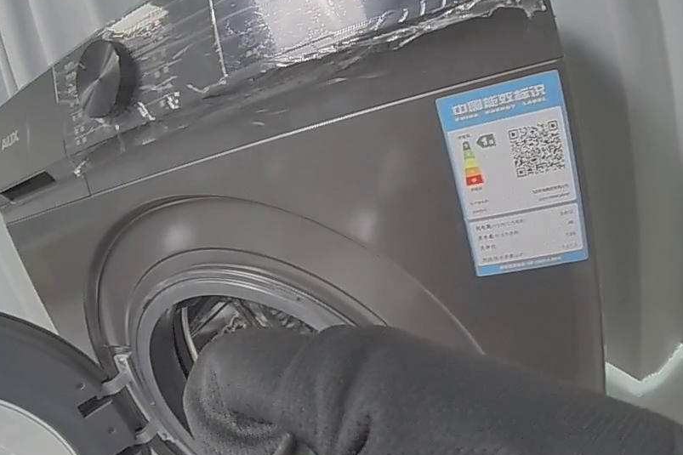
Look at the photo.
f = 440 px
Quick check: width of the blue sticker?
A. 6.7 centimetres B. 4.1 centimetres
A
